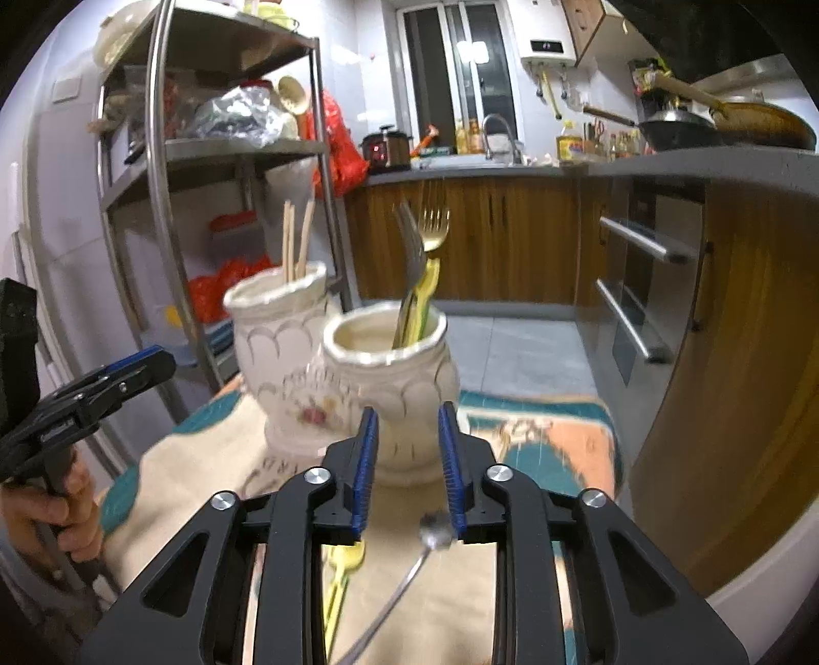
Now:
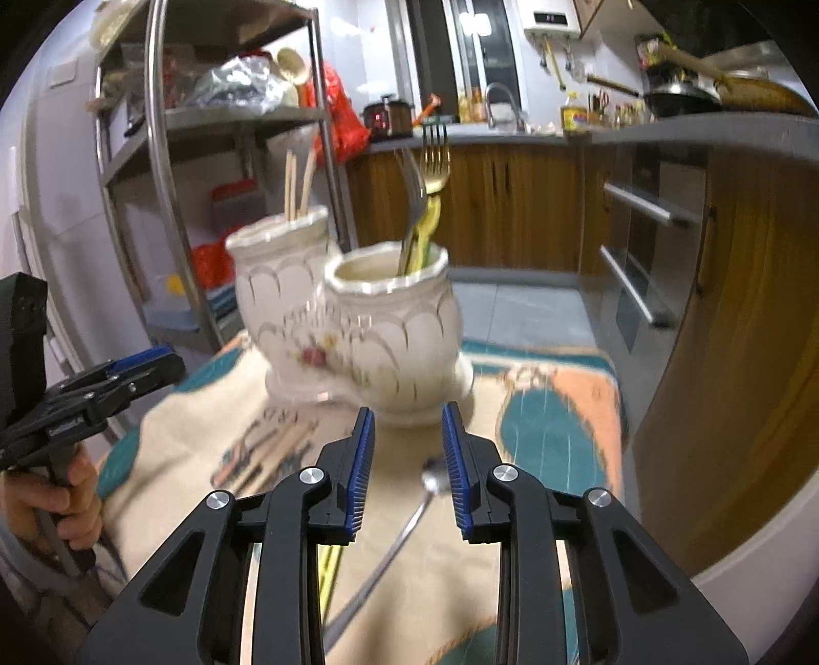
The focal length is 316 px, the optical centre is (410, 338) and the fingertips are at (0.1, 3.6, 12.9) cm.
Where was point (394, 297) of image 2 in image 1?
[393, 368]
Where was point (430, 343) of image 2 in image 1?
[428, 410]
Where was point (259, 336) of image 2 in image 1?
[258, 394]
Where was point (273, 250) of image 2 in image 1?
[271, 313]
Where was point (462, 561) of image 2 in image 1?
[458, 612]
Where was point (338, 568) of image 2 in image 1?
[339, 616]
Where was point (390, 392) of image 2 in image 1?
[388, 452]
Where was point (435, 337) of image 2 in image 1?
[433, 404]
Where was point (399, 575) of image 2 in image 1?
[398, 625]
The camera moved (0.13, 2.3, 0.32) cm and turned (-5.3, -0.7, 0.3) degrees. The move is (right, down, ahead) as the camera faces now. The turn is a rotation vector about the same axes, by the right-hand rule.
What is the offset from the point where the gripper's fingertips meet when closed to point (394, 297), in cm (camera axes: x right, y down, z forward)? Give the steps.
Match in image 1: (393, 368)
Lens distortion: small
Without the rotation = (393, 368) rotated by (5.3, 0.7, -0.3) degrees = (397, 339)
Parallax in y = 339 − 297 = 42 px
Pixels from centre = 339 − 338 = 1 px
Depth = (focal length × move down − pixels from centre × move ahead) / parallax = (316 × 2.3 − 1 × 0.32) / 42 = (726.8 − 0.32) / 42 = 726.48 / 42 = 17.3 cm
Right of the camera = (x − centre x) × depth / focal length = (394 − 410) × 17.3 / 316 = -0.9 cm
Down from the camera = (y − centre y) × depth / focal length = (297 − 338) × 17.3 / 316 = -2.2 cm
From the fingertips = (right, down, depth) − fingertips = (-0.9, -2.2, 17.3) − (0.1, 3.6, 12.9) = (-1.0, -5.8, 4.4) cm
Between the fingers? no
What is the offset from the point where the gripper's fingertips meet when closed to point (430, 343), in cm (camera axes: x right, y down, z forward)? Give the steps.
Match in image 1: (428, 410)
Lens distortion: small
Without the rotation = (428, 410) rotated by (5.3, 0.7, -0.3) degrees = (432, 380)
Parallax in y = 380 − 343 = 37 px
Pixels from centre = 380 − 338 = 42 px
Depth = (focal length × move down − pixels from centre × move ahead) / parallax = (316 × 2.3 − 42 × 0.32) / 37 = (726.8 − 13.44) / 37 = 713.36 / 37 = 19.3 cm
Right of the camera = (x − centre x) × depth / focal length = (430 − 410) × 19.3 / 316 = 1.2 cm
Down from the camera = (y − centre y) × depth / focal length = (343 − 338) × 19.3 / 316 = 0.3 cm
From the fingertips = (right, down, depth) − fingertips = (1.2, 0.3, 19.3) − (0.1, 3.6, 12.9) = (1.1, -3.3, 6.4) cm
Between the fingers? no
